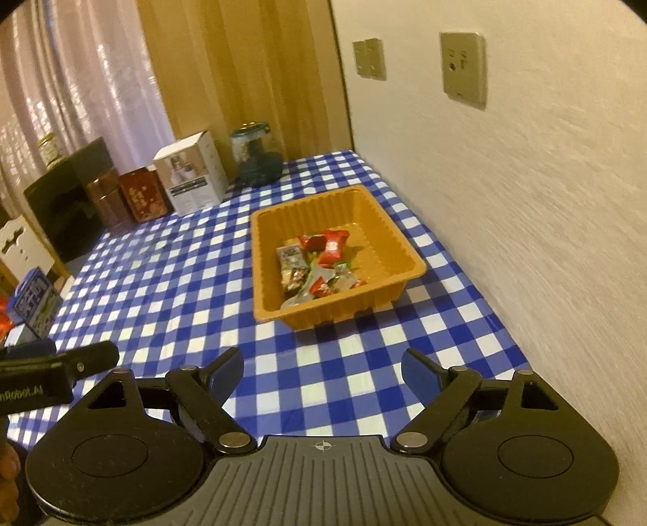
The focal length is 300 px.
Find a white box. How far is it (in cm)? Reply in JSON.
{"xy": [189, 168], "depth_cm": 67.9}
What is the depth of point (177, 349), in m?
0.42
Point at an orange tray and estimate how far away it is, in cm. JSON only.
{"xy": [383, 258], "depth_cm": 46.5}
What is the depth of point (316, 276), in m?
0.43
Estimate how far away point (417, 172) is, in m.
0.51
